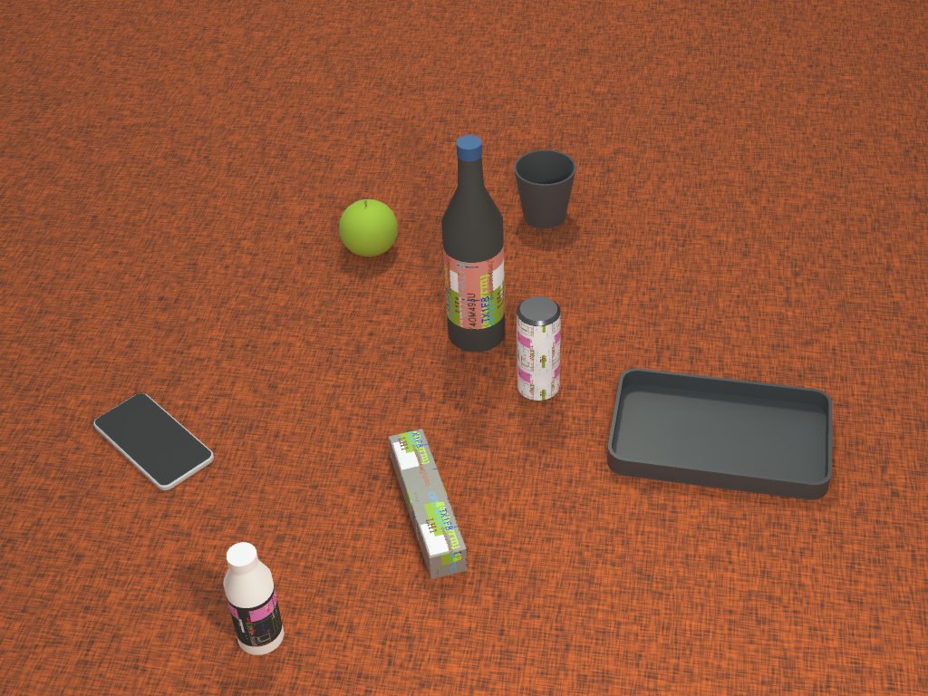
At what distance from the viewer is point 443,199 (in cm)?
196.7

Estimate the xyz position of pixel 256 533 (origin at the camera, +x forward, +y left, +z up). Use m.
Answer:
(1.507, 0.239, -0.213)

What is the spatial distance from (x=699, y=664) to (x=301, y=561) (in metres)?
0.450

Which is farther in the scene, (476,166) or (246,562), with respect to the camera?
(476,166)

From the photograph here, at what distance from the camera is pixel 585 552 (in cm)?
147.0

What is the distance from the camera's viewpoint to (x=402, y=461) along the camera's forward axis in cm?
152.7

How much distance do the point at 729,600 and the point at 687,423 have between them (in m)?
0.262

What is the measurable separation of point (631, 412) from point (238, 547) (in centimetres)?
54.3

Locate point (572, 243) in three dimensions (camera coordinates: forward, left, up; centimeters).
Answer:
(187.9, -15.5, 15.0)

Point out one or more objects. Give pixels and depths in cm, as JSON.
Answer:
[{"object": "can", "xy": [538, 348], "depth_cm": 158.1}, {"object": "bottle", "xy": [252, 601], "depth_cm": 132.3}]

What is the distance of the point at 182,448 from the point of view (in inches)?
62.94

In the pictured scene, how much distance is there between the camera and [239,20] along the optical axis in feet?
7.853

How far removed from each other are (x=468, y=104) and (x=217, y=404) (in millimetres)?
754

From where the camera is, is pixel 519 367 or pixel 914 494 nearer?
pixel 914 494

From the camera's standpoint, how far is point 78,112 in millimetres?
2182

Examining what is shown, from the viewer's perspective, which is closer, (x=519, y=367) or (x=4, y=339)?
(x=519, y=367)

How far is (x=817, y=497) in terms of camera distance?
1.513 metres

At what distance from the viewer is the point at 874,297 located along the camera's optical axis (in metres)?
1.769
